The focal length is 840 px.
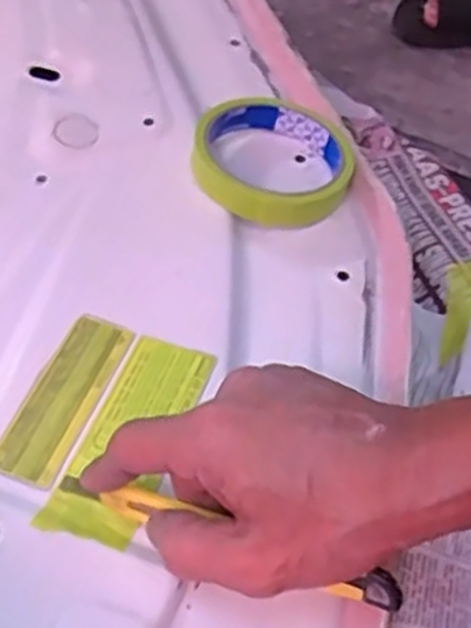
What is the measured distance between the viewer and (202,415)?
300mm

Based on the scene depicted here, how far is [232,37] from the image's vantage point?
607 mm

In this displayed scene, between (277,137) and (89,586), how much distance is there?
0.973 ft

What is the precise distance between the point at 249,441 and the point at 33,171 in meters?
0.265

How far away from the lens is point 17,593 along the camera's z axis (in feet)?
1.101

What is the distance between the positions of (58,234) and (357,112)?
0.293m

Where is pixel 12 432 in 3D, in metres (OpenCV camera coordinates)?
(-0.099, 0.053, 0.384)

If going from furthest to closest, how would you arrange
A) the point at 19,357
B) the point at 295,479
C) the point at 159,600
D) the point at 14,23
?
the point at 14,23 > the point at 19,357 > the point at 159,600 > the point at 295,479

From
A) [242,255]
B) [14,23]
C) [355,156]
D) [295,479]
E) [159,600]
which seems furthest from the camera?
[14,23]

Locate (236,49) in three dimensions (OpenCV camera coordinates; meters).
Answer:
(0.002, -0.185, 0.598)

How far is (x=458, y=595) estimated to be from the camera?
37.6 cm

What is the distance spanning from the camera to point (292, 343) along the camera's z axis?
0.422 metres

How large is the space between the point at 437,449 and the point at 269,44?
15.31 inches

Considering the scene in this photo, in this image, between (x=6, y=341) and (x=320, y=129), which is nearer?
(x=6, y=341)

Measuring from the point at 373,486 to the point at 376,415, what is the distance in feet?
0.099

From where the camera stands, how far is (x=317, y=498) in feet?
0.943

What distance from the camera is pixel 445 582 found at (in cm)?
37.8

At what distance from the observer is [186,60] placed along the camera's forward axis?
1.921 ft

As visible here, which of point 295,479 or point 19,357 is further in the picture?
point 19,357

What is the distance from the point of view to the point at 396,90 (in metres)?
1.006

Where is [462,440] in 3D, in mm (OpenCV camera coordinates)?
(79, 44, 290)

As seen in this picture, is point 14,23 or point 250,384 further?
point 14,23

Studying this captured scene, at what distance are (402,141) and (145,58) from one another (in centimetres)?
20.0
